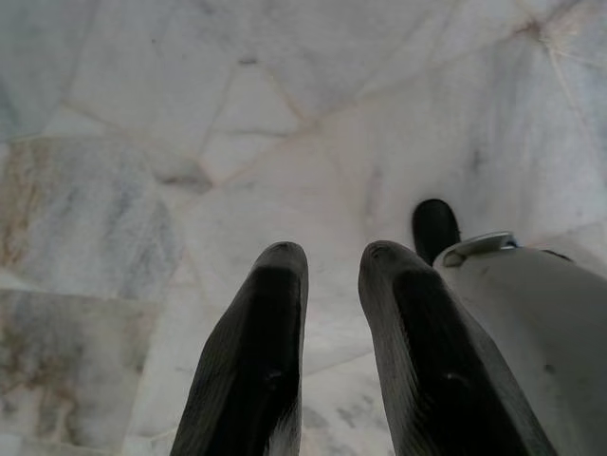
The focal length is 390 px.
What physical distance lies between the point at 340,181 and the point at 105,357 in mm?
625

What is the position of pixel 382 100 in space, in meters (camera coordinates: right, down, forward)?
(0.129, -0.215, 0.657)

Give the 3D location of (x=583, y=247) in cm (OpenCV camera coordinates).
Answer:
(44.6, 3.4, 61.7)

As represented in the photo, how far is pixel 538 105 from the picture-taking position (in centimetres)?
61.3

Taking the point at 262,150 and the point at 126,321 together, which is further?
the point at 126,321

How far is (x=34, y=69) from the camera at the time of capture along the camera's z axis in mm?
859

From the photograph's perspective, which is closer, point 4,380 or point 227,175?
point 227,175

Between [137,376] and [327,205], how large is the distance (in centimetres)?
54.2

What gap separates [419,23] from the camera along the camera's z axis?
2.094 feet

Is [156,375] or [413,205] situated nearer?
[413,205]

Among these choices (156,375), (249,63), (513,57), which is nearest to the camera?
(513,57)

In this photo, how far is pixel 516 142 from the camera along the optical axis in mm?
622

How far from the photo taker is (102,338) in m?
0.818

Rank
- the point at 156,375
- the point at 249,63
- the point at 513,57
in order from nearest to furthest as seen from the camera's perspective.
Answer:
the point at 513,57 → the point at 249,63 → the point at 156,375

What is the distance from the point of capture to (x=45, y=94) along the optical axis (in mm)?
851

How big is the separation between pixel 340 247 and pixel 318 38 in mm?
368

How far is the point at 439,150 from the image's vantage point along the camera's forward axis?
644mm

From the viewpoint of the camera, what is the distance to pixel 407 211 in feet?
2.168

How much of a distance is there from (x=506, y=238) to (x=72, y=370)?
0.906 meters

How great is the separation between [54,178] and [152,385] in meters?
0.490

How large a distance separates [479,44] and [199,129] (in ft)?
1.667

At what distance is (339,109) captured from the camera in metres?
0.672

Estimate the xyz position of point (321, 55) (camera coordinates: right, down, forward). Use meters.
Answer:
(0.026, -0.298, 0.673)
